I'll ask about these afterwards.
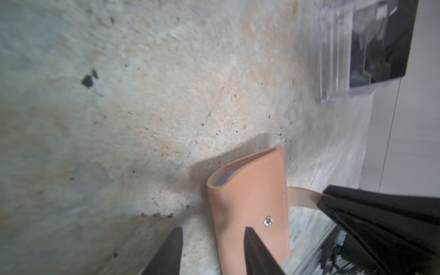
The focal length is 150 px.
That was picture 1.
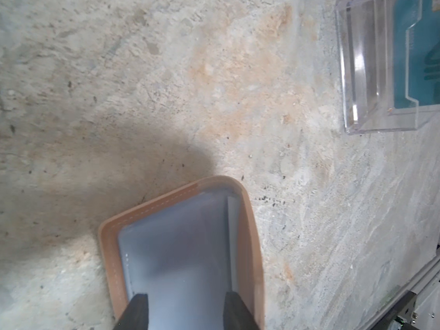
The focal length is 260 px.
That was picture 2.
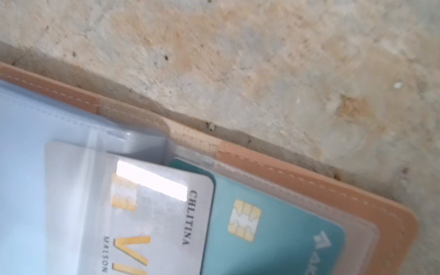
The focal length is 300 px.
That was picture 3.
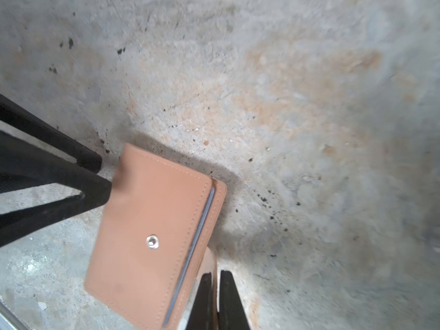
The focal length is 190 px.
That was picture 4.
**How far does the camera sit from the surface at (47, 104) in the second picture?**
9.1 cm

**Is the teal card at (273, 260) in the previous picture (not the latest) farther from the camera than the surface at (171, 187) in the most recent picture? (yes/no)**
no

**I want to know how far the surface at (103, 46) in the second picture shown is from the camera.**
10.1 cm

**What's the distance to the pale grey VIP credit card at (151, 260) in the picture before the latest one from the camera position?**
10.4 cm

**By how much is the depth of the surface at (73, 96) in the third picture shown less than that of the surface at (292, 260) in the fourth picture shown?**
2.8 cm

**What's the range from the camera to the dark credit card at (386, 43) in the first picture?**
18.5 cm

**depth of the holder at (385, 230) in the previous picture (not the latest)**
8.5 cm

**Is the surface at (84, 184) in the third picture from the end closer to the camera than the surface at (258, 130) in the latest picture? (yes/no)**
yes

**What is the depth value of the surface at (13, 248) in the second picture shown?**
9.3 cm

